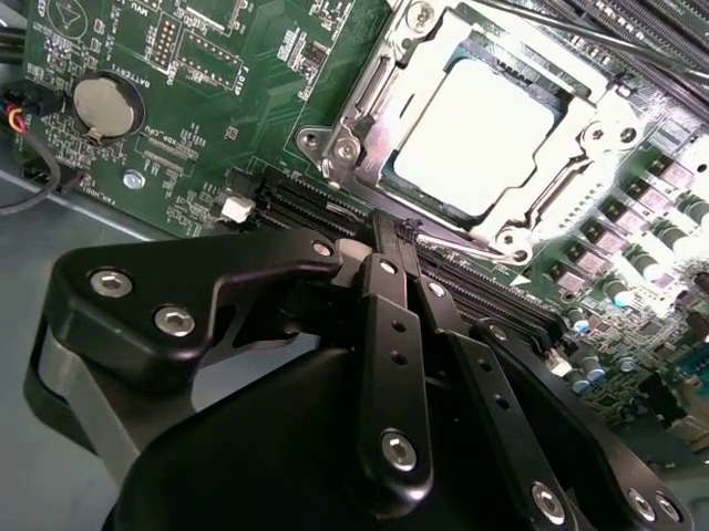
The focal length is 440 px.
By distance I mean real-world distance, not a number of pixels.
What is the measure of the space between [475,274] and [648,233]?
6.7cm

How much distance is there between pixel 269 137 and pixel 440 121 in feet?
0.195

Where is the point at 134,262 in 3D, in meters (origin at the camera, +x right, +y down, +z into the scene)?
(-0.039, 0.000, 0.077)

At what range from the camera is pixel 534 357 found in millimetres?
113

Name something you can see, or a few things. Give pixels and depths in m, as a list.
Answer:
- cpu cover [366, 106]: 0.142 m
- cpu locking lever [452, 243]: 0.173 m

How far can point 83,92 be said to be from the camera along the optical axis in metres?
0.144

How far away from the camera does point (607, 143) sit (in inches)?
5.81

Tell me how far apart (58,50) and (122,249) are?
0.357 feet

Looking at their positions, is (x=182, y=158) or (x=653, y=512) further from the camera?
(x=182, y=158)

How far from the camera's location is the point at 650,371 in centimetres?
20.7

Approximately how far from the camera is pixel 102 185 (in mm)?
168

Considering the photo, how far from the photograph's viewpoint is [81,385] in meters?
0.069

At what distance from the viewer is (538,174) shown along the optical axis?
5.97 inches

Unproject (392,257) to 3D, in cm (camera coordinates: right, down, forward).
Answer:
(1.2, -0.2, 13.0)

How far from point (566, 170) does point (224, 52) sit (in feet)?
0.401

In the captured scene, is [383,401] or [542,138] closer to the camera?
[383,401]

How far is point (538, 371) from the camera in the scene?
108 mm

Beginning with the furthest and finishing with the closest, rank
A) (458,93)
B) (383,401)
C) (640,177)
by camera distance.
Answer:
(640,177), (458,93), (383,401)
